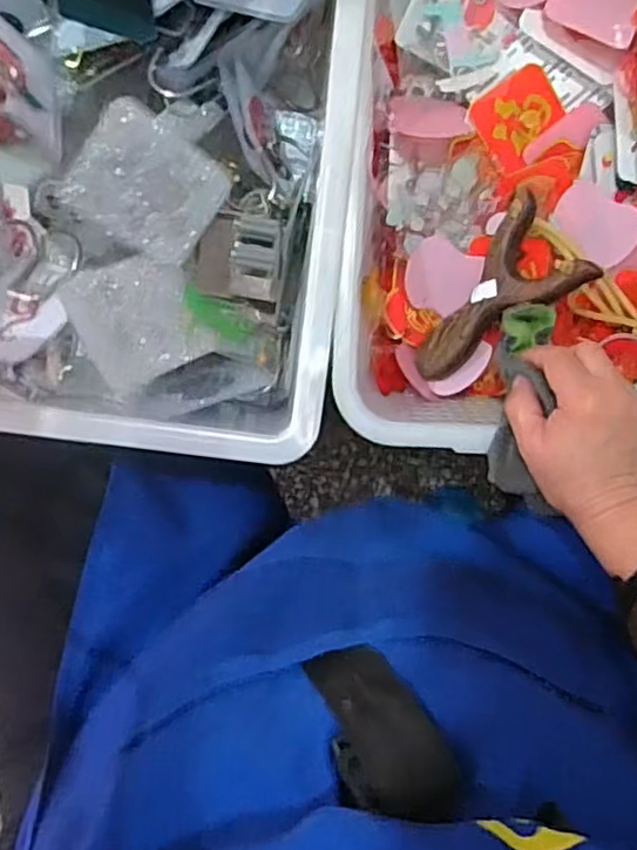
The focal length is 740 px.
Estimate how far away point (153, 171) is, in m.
0.466
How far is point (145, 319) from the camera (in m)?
0.464
